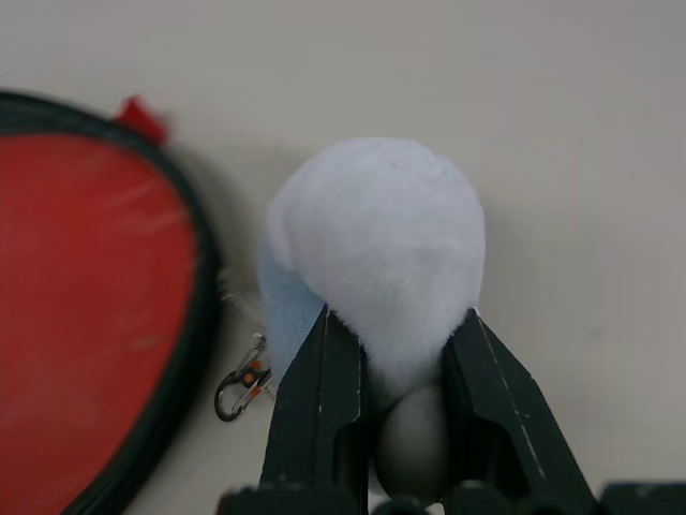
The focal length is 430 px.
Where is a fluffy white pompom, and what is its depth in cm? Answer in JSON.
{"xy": [381, 259], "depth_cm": 6.8}
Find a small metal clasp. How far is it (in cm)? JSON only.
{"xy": [238, 388], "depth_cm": 15.8}
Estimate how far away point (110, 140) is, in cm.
18.9
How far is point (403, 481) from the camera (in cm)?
6.6
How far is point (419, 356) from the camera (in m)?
0.07
